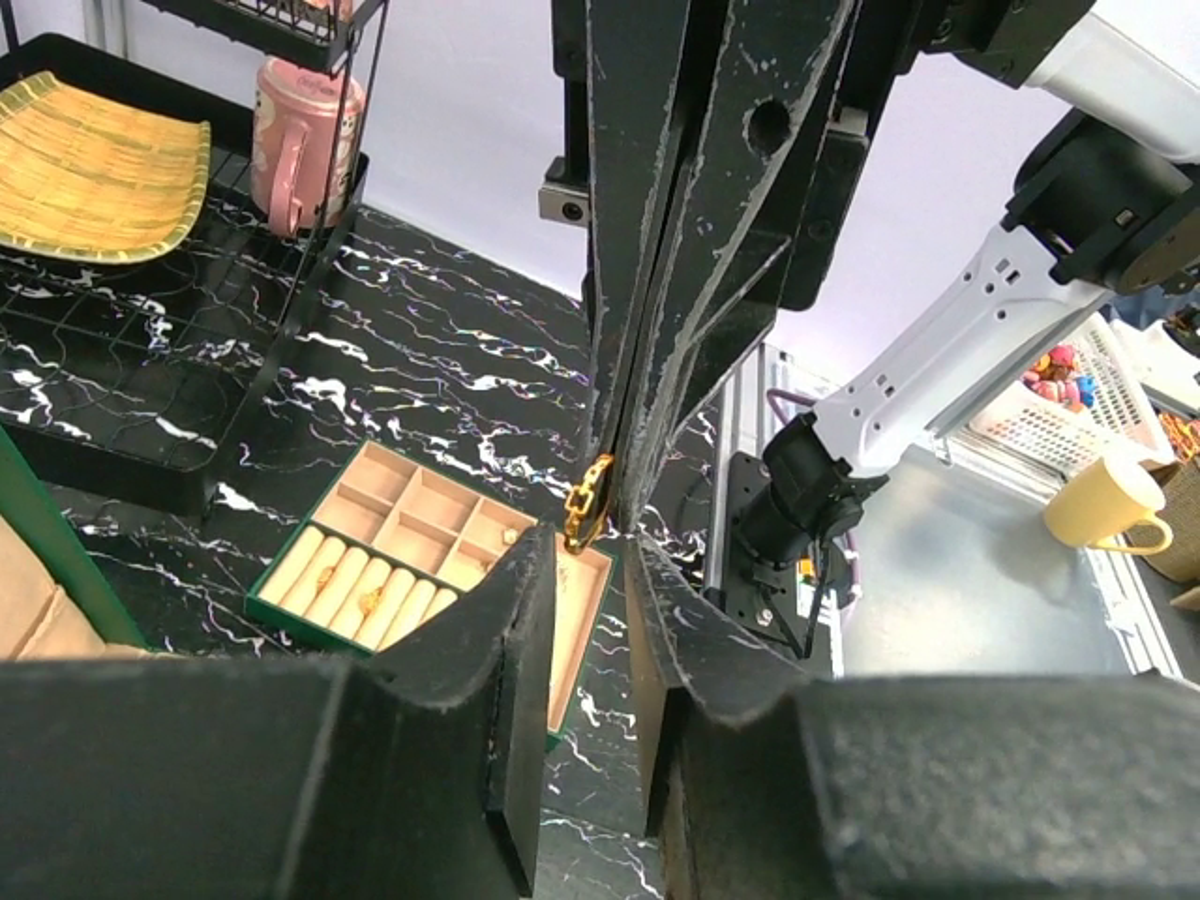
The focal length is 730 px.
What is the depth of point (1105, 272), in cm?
40.5
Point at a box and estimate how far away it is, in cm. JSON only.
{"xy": [394, 520], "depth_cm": 52.7}
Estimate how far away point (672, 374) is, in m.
0.142
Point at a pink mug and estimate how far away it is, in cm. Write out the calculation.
Location: (297, 130)
Edges: (253, 142), (352, 161)
Size in pixels = √((352 - 253)² + (161 - 142)²) = 101 px
Physical size ≈ 8.0 cm
Depth = focal length · physical size / size in pixels = 730 · 8.0 / 101 = 57.8 cm
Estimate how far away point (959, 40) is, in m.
0.225
